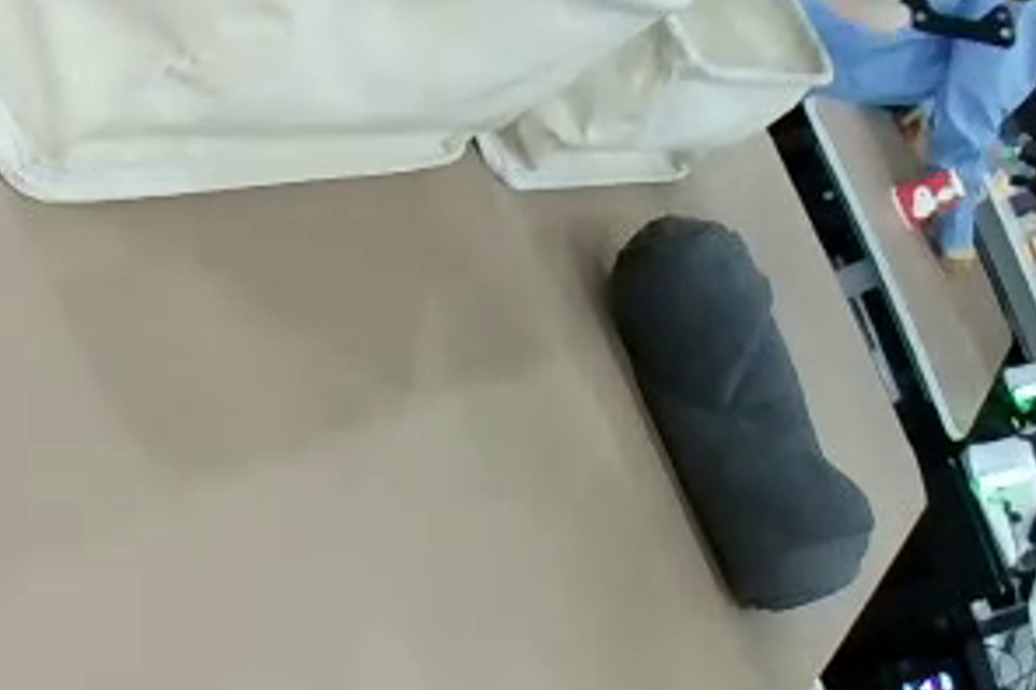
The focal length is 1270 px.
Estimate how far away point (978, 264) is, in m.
2.74
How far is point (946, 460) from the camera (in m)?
1.94
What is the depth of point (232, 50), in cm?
32.4
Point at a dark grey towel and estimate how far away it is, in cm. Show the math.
Pixel: (782, 516)
Endpoints: (652, 222), (819, 596)
Apparent size = √((819 - 652)² + (596 - 222)²) = 410 px
True size ≈ 21.0 cm
Depth = focal length × true size / apparent size = 1270 × 21.0 / 410 = 65.0 cm
